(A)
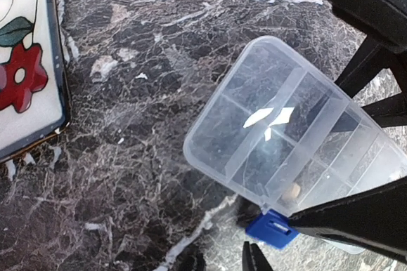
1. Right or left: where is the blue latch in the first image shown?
right
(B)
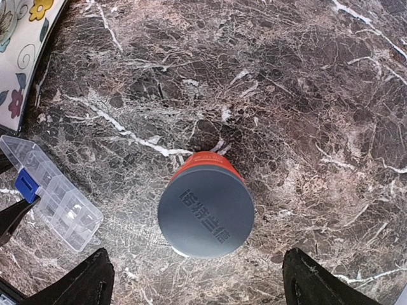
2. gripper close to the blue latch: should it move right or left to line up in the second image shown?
left
